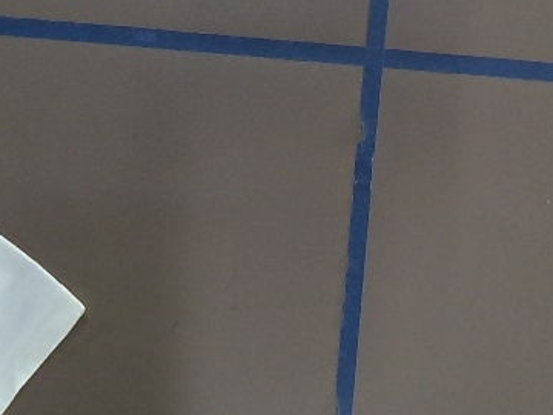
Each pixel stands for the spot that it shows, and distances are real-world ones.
As the crow flies, the point at (314, 143) to the point at (317, 246) is 54 millimeters.
Straight-line distance, the point at (441, 82) to the point at (51, 166): 208 millimeters.
The estimated distance from the point at (183, 298) to the point at (424, 122) is 156 millimeters.
The camera is separated from the point at (243, 42) by 377 millimeters.
Seen from the camera, the point at (424, 122) lies at a depth of 376 millimeters.
